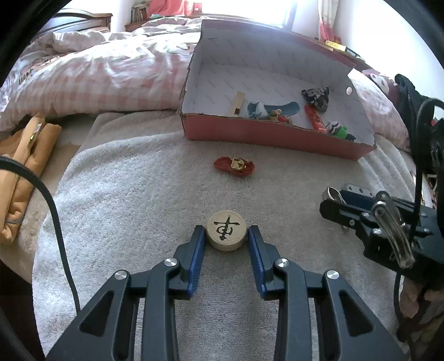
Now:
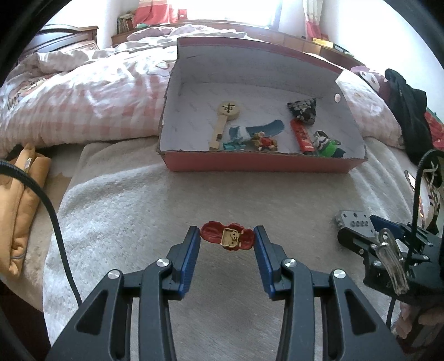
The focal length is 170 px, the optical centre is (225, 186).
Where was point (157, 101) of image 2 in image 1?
[177, 76]
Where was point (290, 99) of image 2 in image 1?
[304, 87]
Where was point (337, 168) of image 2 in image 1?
[348, 152]
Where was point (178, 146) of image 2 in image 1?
hidden
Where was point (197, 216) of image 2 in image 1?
[212, 180]
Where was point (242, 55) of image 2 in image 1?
[261, 41]
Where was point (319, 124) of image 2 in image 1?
[330, 113]
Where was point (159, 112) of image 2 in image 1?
[179, 85]
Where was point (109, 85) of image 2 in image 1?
[128, 60]
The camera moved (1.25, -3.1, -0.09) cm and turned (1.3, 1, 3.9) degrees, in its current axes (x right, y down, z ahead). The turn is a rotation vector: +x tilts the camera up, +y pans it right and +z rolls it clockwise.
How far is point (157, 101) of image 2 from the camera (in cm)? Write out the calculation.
In image 1: (177, 76)
Lens distortion: too large to triangulate
Estimated depth ≈ 22.1 cm
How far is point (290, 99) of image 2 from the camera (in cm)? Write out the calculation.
In image 1: (304, 87)
Lens distortion: too large to triangulate
Estimated depth ≈ 26.2 cm
